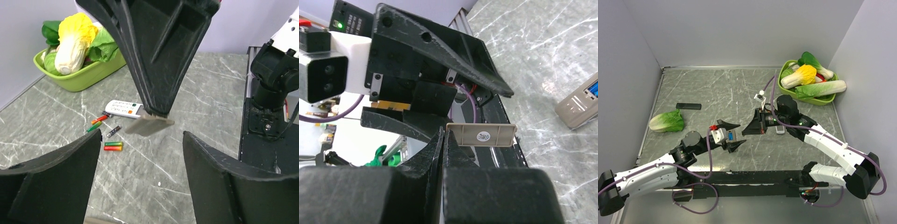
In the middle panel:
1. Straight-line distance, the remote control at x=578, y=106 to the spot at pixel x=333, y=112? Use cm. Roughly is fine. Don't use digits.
Two hundred fifty-seven centimetres
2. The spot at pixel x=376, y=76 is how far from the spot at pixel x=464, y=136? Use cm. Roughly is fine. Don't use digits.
Ten centimetres
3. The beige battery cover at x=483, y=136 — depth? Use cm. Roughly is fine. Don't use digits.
Fifteen centimetres
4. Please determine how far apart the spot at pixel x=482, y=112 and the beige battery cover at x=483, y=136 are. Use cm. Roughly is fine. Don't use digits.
Thirty-four centimetres
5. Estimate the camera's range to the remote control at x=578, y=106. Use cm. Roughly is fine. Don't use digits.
Twenty-nine centimetres
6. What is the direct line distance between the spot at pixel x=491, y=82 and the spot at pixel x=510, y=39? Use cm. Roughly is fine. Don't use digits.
Thirty-eight centimetres
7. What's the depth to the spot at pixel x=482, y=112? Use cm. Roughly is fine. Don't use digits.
Forty-nine centimetres
